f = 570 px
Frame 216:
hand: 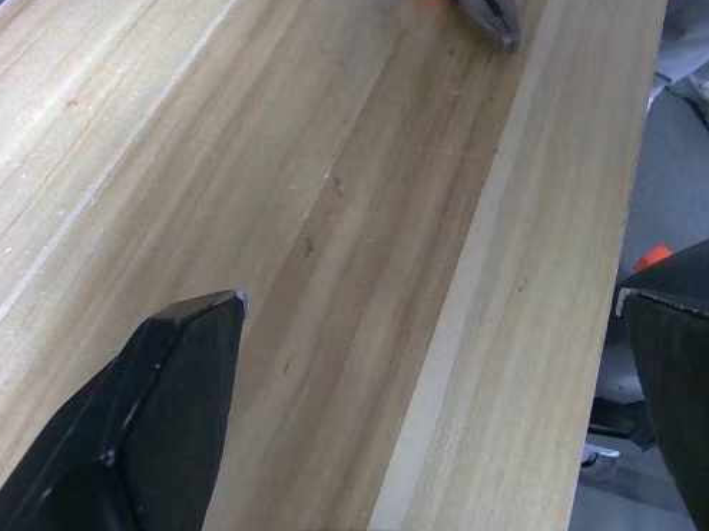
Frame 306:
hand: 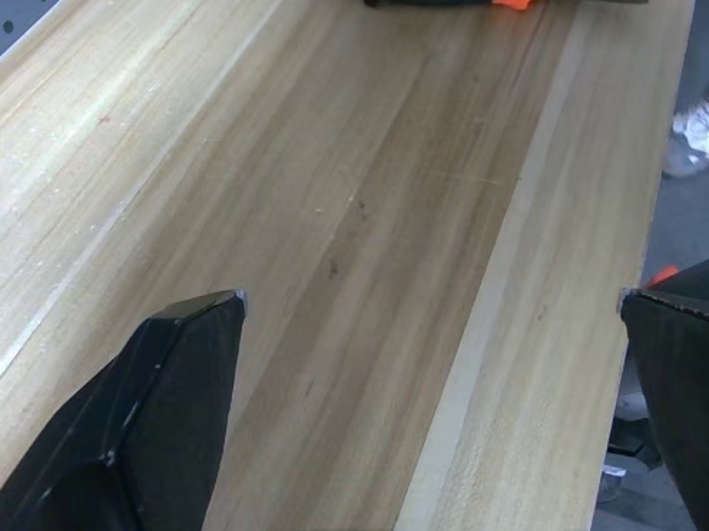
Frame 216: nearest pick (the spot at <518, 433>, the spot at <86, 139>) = spot at <518, 433>
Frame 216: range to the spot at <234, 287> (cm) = 20
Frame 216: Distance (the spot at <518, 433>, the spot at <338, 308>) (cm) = 7
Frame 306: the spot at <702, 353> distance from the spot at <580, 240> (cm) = 14
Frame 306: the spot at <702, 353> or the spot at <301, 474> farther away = spot at <301, 474>
